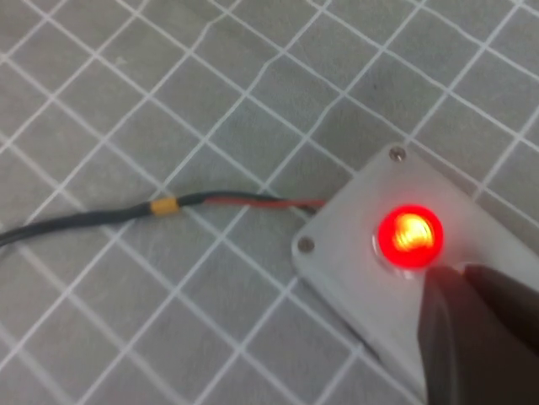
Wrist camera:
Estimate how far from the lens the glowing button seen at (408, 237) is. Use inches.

The camera is 8.2 inches from the glowing button seen at (408, 237).

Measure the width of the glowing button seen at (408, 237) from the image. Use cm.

I'd estimate 2.8 centimeters.

